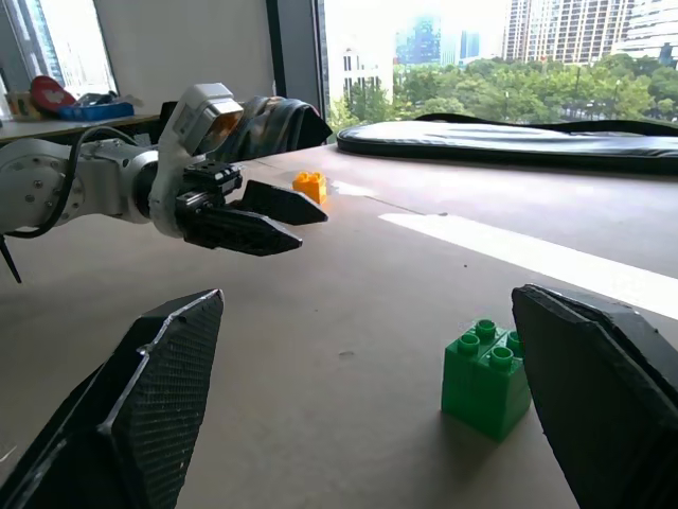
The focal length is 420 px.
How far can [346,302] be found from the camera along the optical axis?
30.1 centimetres

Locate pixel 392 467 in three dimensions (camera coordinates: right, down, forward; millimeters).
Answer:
(26, 91, 179)

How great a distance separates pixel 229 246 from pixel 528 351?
24.8cm

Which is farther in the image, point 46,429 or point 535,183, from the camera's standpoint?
point 535,183

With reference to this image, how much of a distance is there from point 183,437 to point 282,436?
13.1 centimetres

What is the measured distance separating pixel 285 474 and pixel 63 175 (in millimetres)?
266

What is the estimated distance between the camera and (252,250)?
1.013 ft

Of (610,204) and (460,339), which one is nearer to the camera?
(460,339)

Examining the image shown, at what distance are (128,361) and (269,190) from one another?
30.5 centimetres

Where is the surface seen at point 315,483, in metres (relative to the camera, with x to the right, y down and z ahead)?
(-0.007, 0.095, 0.176)

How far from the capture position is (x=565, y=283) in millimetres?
309

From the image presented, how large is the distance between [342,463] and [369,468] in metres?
0.012

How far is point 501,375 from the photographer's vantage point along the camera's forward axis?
0.173 m

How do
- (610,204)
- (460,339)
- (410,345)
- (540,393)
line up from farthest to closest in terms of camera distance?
(610,204), (410,345), (460,339), (540,393)

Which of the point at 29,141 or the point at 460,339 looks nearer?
the point at 460,339

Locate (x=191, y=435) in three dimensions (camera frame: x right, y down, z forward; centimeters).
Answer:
(-2.7, 3.5, 8.2)

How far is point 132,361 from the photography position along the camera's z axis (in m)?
0.066

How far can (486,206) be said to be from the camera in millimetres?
468

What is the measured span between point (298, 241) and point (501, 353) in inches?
6.62

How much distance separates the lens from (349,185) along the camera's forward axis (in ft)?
1.912

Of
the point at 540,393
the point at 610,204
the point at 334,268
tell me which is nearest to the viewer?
the point at 540,393

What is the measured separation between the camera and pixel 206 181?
305mm

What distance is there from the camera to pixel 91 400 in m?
0.060
